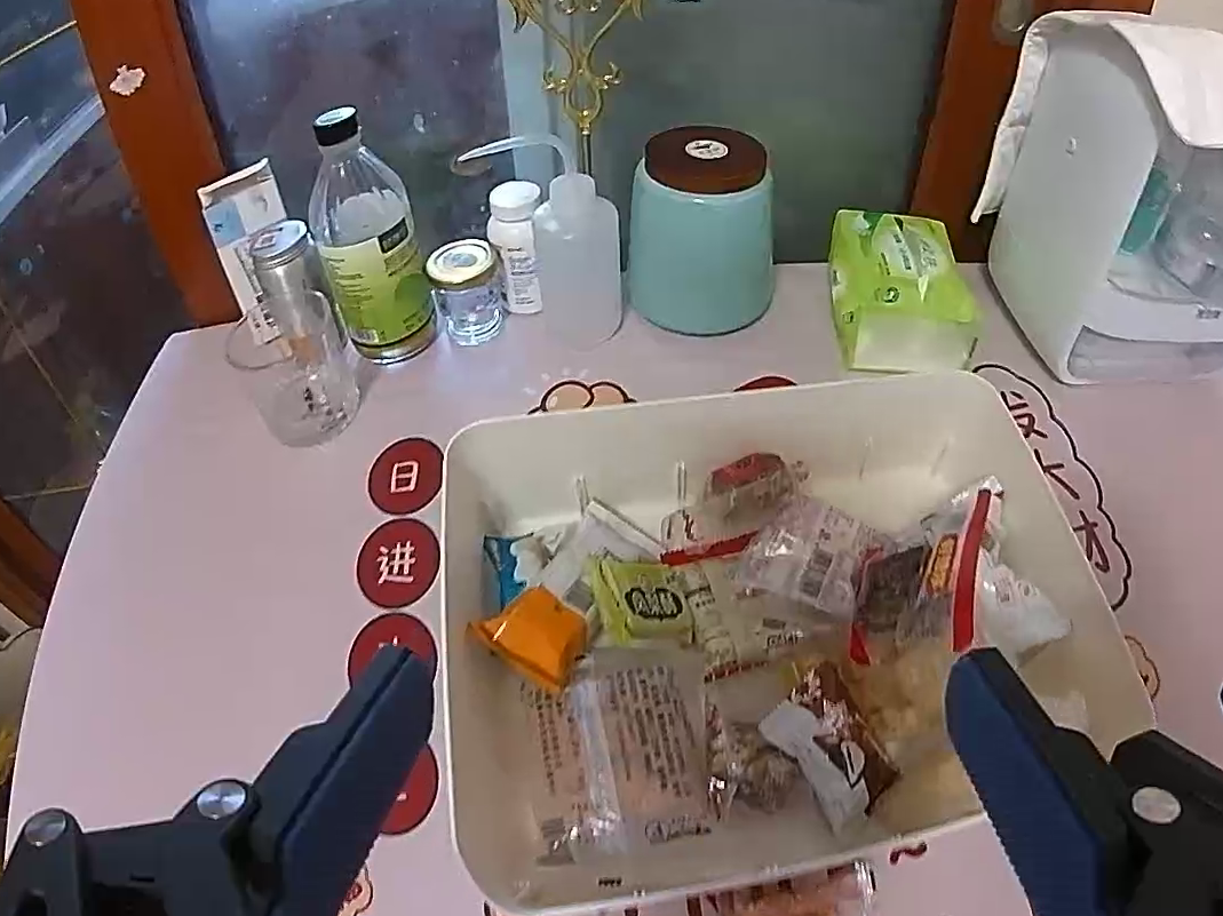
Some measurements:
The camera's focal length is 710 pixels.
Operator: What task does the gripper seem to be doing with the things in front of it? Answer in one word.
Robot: Picking
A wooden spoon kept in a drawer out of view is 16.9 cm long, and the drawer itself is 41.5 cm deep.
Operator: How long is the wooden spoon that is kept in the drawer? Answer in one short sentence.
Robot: The wooden spoon is 16.9 cm long.
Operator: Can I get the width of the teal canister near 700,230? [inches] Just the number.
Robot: 4.0
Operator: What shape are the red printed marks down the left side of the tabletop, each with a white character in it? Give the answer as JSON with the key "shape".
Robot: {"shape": "circle"}
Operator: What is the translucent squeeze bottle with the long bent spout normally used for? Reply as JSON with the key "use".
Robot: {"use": "squirting out liquid in a controlled stream"}
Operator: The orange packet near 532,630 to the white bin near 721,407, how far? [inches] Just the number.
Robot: 6.0
